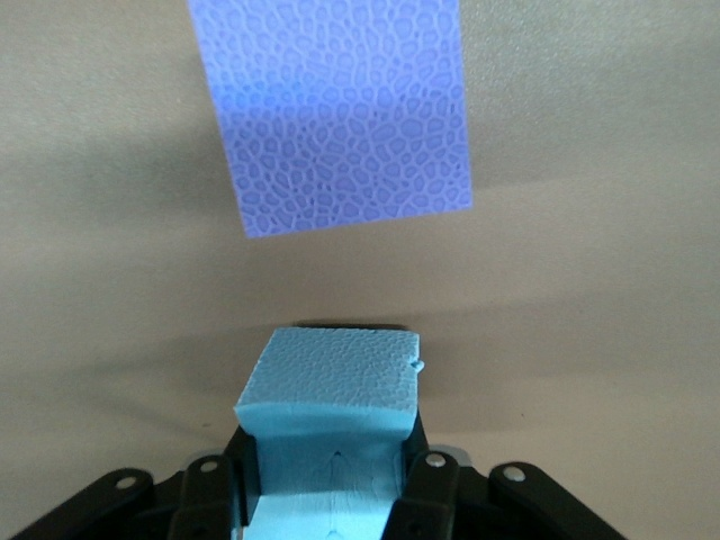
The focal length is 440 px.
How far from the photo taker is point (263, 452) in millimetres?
131

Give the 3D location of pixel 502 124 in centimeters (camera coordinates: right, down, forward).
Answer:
(4.9, -5.2, 15.3)

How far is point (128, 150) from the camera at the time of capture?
0.161 m

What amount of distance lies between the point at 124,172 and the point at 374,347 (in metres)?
0.115

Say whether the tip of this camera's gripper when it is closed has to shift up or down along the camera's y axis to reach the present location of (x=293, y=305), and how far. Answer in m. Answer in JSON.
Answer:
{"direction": "up", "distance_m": 0.046}

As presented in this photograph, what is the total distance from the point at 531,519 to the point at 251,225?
11.6 cm

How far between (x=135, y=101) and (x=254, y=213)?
2.41 inches

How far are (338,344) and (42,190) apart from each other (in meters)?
0.129

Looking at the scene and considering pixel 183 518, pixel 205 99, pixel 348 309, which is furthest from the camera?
pixel 348 309

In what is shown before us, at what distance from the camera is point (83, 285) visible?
0.181 metres

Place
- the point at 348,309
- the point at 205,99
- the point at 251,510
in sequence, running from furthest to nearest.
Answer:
the point at 348,309 → the point at 205,99 → the point at 251,510

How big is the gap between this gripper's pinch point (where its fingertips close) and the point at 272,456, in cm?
3.7

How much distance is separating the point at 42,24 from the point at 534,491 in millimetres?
207

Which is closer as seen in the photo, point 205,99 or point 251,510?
point 251,510

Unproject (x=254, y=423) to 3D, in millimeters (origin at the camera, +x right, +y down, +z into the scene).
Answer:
(-32, 45, 129)

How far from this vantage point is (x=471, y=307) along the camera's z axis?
17.8cm

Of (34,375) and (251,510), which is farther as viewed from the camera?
(34,375)

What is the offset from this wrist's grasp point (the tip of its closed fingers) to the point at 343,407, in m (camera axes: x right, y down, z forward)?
(0.005, -0.020, -0.036)

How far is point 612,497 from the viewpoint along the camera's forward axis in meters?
0.211

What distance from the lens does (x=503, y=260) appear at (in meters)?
0.170

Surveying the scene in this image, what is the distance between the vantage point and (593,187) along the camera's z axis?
0.522ft

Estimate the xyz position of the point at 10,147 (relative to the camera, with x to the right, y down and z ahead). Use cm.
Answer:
(-13.2, -4.6, 16.2)

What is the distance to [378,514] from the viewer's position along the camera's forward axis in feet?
0.434

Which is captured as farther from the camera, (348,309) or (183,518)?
(348,309)

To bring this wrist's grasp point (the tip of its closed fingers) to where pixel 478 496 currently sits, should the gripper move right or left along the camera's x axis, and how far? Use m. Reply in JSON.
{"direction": "right", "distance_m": 0.040}

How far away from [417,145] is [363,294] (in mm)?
65

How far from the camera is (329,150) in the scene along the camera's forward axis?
13.8cm
